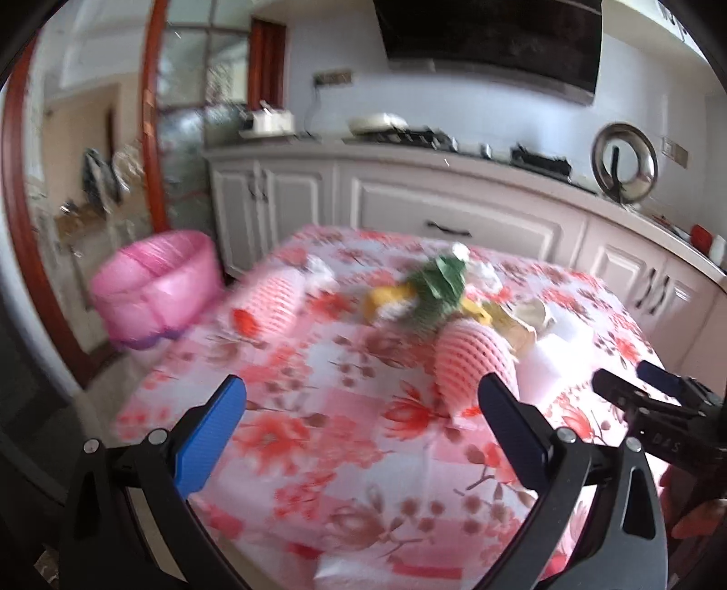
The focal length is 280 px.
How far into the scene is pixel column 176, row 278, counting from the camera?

12.8 inches

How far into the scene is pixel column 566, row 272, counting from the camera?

21.8 inches

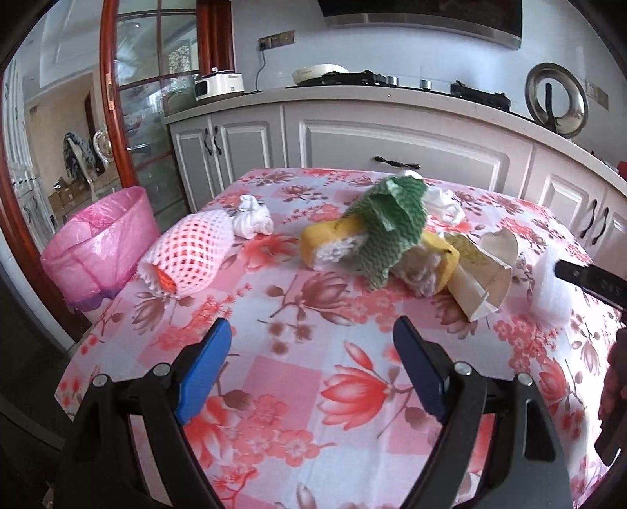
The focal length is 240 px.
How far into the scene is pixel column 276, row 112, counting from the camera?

27.0 inches

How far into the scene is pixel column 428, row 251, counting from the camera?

7.8 inches

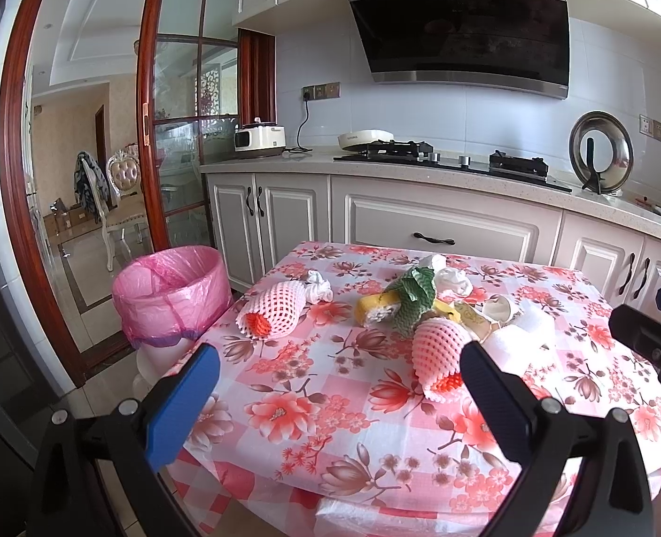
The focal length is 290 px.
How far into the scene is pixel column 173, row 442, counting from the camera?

2.7 inches

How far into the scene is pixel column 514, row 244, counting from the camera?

27.4 inches

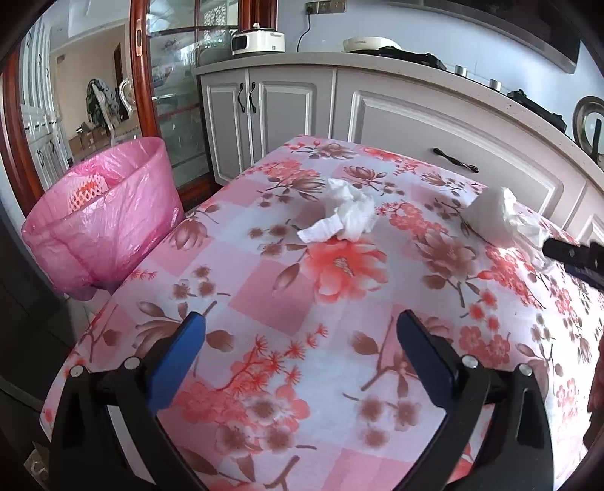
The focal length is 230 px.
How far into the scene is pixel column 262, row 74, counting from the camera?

25.7 inches

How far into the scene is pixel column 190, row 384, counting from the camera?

4.8 inches

